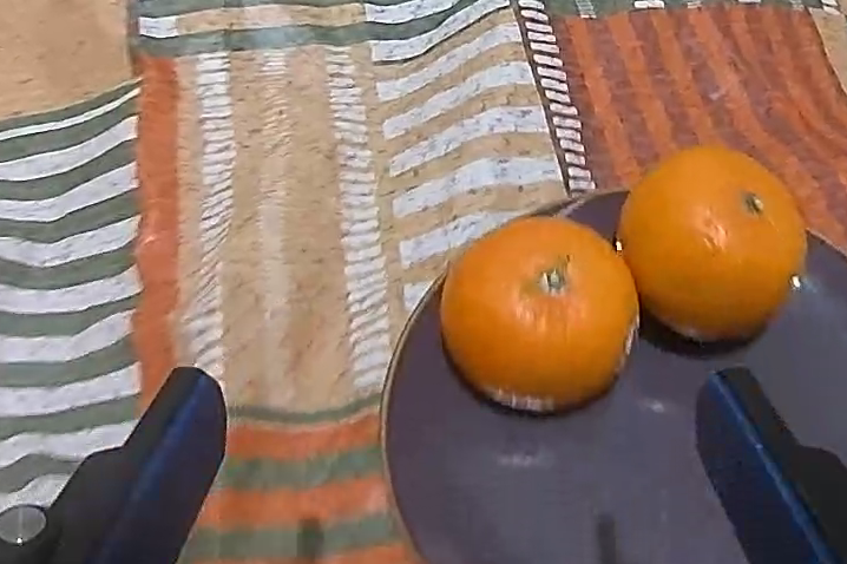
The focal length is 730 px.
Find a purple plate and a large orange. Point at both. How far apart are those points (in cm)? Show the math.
Purple plate: at (576, 539), depth ≈ 20.2 cm
Large orange: at (536, 300), depth ≈ 21.5 cm
Gap in the image plane ≈ 7.5 cm
Depth gap = 21.5 - 20.2 = 1.3 cm
Straight-line distance = √(gap in the image plane² + depth gap²) = √(7.5² + 1.3²) = 7.6 cm
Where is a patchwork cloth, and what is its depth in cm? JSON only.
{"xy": [202, 92], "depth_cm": 32.9}
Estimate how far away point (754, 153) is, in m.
0.317
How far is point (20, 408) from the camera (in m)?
0.237
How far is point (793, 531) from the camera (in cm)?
7.6
